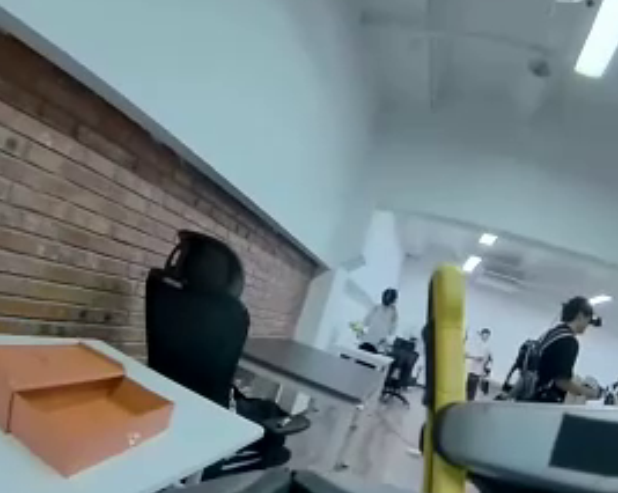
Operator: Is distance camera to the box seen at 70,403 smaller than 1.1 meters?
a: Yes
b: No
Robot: a
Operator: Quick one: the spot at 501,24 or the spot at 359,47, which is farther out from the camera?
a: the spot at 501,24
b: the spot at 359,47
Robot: b
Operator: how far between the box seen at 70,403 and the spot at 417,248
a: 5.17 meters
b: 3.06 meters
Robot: a
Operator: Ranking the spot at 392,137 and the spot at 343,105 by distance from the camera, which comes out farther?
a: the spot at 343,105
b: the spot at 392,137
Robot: b
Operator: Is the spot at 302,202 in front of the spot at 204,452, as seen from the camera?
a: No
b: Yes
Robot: a
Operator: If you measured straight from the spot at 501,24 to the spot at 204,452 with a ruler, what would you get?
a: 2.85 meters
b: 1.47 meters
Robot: a
